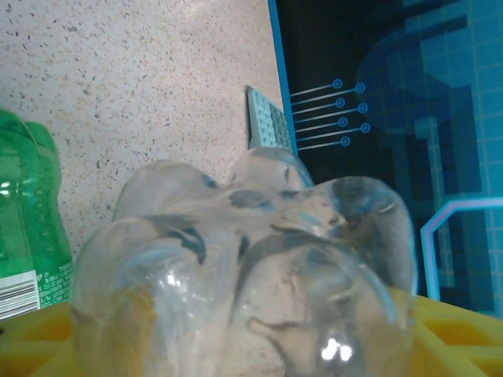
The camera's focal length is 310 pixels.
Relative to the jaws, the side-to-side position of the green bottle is 9 cm left.
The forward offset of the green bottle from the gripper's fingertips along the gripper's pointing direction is 3 cm.
